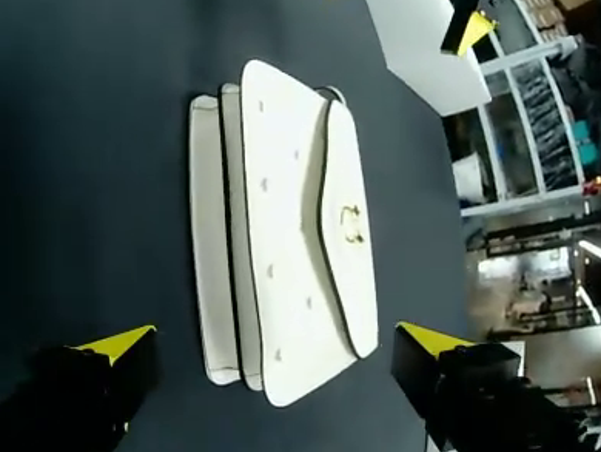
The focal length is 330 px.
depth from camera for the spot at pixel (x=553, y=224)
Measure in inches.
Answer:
Approx. 91.4 in
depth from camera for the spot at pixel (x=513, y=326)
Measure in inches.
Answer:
Approx. 133.7 in
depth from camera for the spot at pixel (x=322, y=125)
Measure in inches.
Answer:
Approx. 8.8 in
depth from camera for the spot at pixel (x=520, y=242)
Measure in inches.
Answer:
Approx. 99.9 in
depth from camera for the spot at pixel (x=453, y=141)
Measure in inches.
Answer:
Approx. 108.4 in
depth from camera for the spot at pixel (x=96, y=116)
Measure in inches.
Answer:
Approx. 6.1 in
